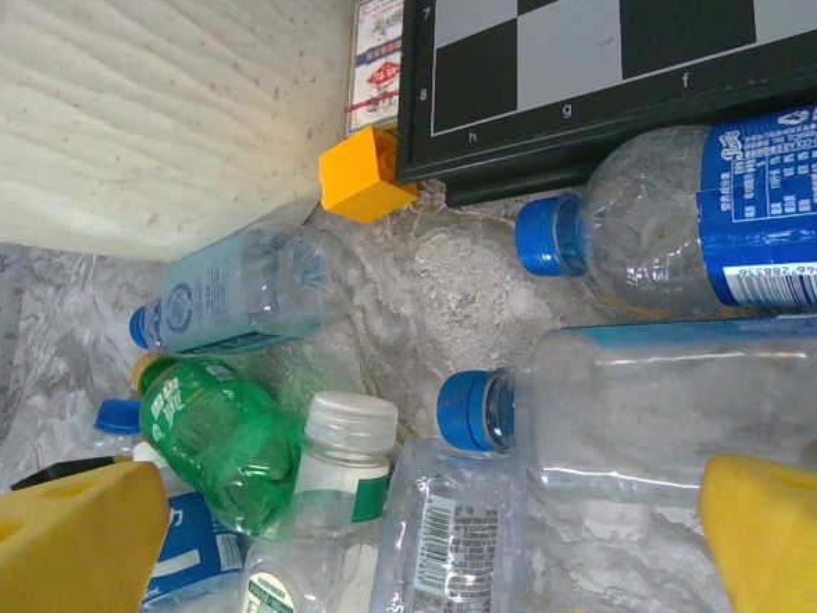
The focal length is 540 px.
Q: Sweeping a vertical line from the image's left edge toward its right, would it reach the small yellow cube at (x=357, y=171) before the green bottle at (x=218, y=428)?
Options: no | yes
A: no
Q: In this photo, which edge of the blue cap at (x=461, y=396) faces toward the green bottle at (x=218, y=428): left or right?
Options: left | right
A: left
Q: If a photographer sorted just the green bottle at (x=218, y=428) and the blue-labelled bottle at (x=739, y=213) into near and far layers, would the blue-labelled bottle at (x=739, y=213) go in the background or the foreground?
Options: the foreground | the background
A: the foreground
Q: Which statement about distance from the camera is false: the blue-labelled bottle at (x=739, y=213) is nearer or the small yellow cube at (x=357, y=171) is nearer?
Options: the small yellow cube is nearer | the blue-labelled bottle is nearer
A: the small yellow cube is nearer
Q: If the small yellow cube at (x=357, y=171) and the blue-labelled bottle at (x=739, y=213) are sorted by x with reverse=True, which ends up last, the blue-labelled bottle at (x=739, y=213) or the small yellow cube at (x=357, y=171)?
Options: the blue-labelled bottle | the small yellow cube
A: the small yellow cube
